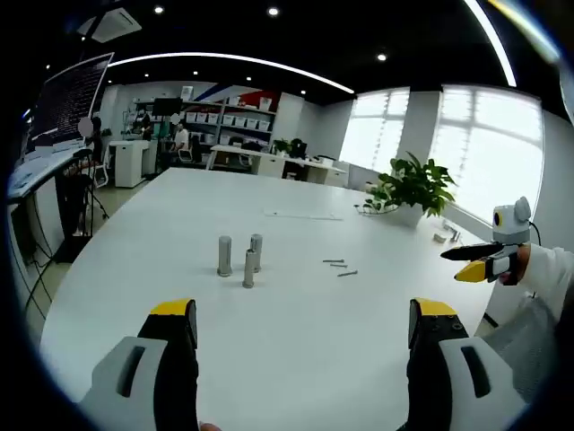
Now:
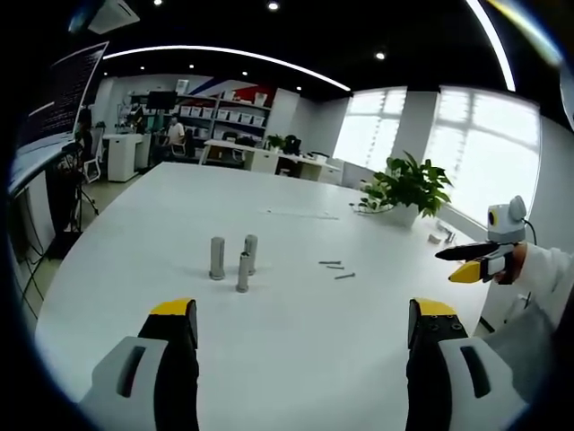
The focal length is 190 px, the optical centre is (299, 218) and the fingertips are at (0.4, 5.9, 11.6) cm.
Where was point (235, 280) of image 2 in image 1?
[242, 277]
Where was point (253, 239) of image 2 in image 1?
[258, 238]
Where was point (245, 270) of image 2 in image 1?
[251, 267]
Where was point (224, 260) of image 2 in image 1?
[231, 258]
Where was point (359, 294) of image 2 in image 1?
[362, 293]
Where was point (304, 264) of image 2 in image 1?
[309, 263]
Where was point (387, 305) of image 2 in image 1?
[390, 302]
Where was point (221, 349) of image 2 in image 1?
[225, 343]
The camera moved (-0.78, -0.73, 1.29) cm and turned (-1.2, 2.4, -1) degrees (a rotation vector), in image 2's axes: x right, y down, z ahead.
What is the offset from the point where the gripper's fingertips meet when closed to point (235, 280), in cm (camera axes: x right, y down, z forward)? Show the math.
Same point in image 1: (242, 277)
Lens distortion: small
With the camera's turn undone = (242, 277) rotated by (1.2, -2.4, 1) degrees = (233, 272)
Disparity in y = 272 - 280 = -8 px, too small to triangulate
Estimated depth ≈ 26.8 cm
Right of the camera ≈ -9.8 cm
Down from the camera ≈ 9.4 cm
Offset = (right, down, depth) - fingertips = (-9.8, 9.4, 26.8) - (0.4, 5.9, 11.6) = (-10.2, 3.5, 15.2) cm
Between the fingers? no
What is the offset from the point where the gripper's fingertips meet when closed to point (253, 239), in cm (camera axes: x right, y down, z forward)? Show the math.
Same point in image 1: (258, 238)
Lens distortion: small
With the camera's turn undone = (258, 238) rotated by (1.2, -2.4, 1) degrees = (249, 233)
Disparity in y = 233 - 239 = -6 px, too small to triangulate
Estimated depth ≈ 27.4 cm
Right of the camera ≈ -6.8 cm
Down from the camera ≈ 3.0 cm
Offset = (right, down, depth) - fingertips = (-6.8, 3.0, 27.4) - (0.4, 5.9, 11.6) = (-7.2, -2.9, 15.8) cm
Between the fingers? no
